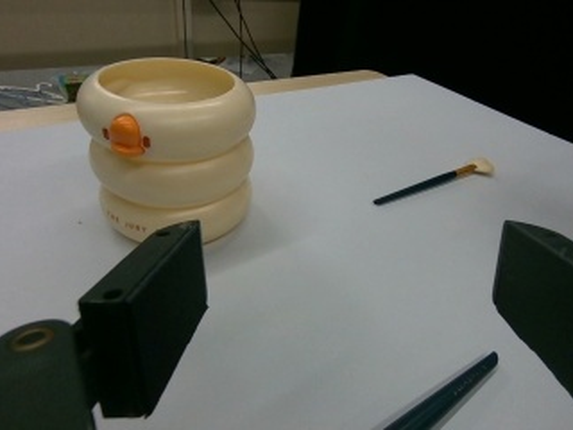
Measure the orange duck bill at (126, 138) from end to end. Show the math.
Physical size ≈ 2.0 cm
Edge pixels: (115, 118), (135, 154)
Apparent size = √((135 - 115)² + (154 - 118)²) = 41 px
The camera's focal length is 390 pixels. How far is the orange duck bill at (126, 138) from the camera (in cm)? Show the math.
Depth = focal length × physical size / apparent size = 390 × 2.0 / 41 = 19.0 cm
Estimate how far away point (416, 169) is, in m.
0.40
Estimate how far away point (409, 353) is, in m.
0.22
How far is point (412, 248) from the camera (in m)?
0.30
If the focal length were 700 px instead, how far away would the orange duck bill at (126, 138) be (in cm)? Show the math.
Depth = focal length × physical size / apparent size = 700 × 2.0 / 41 = 34.1 cm
